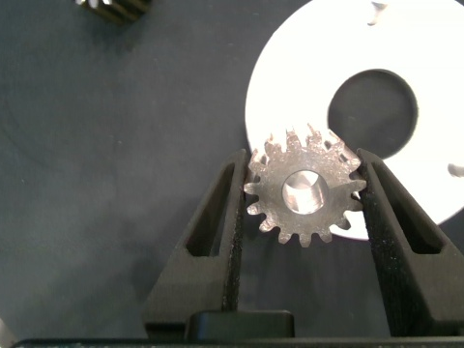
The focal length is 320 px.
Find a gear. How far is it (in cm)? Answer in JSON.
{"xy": [298, 196], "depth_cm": 11.3}
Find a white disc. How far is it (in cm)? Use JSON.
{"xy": [428, 43], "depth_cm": 16.1}
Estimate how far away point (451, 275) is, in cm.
7.0
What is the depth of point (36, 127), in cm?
20.4
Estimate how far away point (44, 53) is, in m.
0.197
